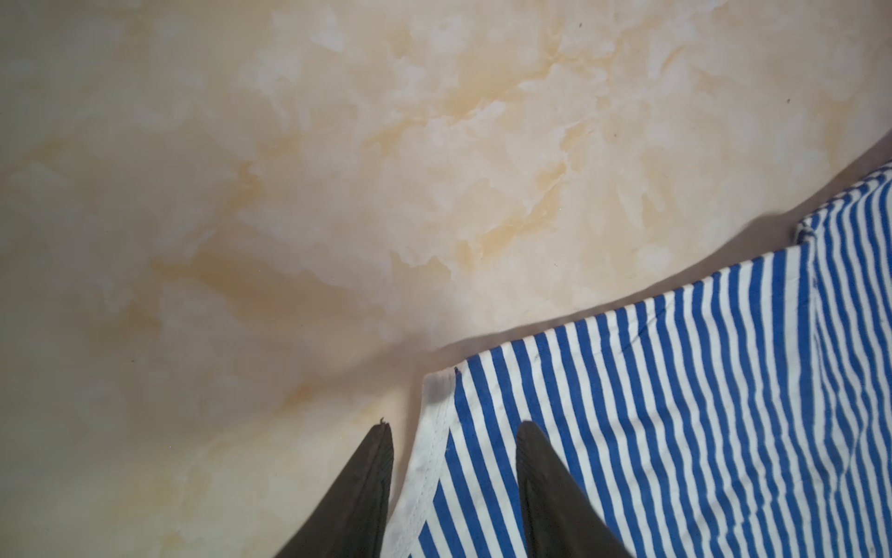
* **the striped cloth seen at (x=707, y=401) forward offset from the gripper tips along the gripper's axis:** 4 cm
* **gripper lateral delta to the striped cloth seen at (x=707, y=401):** 12 cm right
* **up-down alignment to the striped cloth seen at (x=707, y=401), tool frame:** 3 cm down
